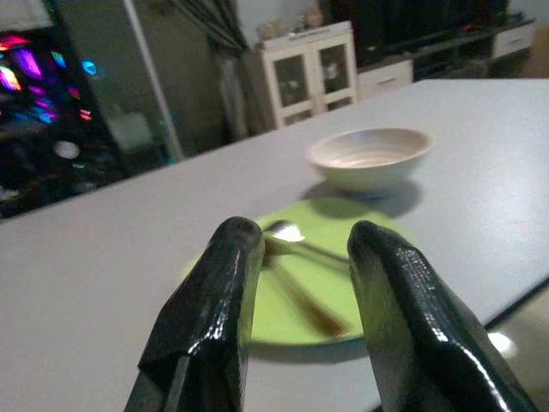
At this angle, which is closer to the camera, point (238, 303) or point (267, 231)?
point (238, 303)

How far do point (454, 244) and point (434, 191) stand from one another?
109 mm

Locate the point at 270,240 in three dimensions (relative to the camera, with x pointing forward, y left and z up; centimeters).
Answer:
(36.8, 0.8, -3.6)

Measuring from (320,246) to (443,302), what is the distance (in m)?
0.29

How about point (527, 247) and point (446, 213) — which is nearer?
point (527, 247)

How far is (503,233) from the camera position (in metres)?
0.33

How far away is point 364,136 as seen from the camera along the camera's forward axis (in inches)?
20.06

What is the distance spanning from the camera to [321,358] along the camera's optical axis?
237 mm

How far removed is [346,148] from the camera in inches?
20.15

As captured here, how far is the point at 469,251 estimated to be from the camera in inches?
12.41

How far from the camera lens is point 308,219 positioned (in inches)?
16.17

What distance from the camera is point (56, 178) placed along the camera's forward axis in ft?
3.20

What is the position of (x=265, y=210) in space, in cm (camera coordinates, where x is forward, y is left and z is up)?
(46.2, 1.7, -0.6)

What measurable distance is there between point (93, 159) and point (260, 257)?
1.02 m

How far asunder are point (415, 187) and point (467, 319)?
16.00 inches

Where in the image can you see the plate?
(344, 282)

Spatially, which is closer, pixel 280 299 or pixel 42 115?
pixel 280 299

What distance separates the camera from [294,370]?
234 millimetres
